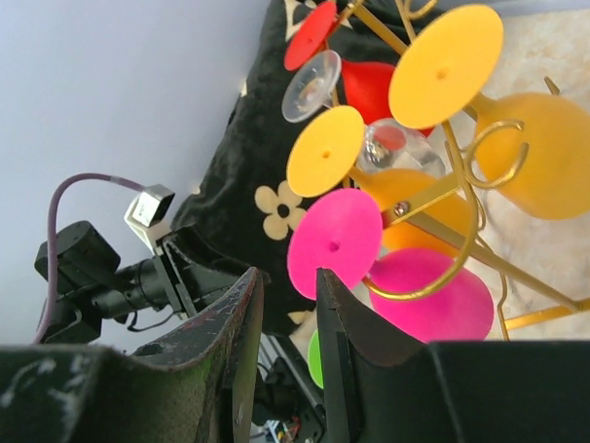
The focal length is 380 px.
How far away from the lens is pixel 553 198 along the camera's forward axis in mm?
269

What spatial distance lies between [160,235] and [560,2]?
2.106 ft

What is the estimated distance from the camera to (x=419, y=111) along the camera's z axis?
225mm

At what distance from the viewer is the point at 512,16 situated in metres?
0.61

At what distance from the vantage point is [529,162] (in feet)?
0.82

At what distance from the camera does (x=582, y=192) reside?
26.5cm

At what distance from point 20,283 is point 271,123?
0.58m

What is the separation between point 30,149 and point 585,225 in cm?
84.2

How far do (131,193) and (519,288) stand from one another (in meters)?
0.69

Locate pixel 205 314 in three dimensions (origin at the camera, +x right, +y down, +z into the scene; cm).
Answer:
(-2.2, 2.3, 9.6)

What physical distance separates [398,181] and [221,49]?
1.829 ft

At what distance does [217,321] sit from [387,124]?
33.3 cm

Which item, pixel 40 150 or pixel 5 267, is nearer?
pixel 40 150

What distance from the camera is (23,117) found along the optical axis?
64.6 centimetres

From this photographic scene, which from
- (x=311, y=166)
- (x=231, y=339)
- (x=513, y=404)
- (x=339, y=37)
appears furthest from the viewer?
(x=339, y=37)

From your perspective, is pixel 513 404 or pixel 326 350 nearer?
pixel 513 404

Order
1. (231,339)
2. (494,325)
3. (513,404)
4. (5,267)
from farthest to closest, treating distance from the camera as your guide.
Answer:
1. (5,267)
2. (494,325)
3. (231,339)
4. (513,404)

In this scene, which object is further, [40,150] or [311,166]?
[40,150]

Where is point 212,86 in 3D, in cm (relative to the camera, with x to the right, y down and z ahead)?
(-16.2, -26.6, 75.1)

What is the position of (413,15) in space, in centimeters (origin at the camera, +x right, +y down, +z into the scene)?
(8.5, -14.8, 27.0)

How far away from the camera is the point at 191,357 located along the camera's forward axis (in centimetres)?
6.7

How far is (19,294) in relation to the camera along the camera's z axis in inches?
29.42

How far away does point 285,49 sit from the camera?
63.0cm
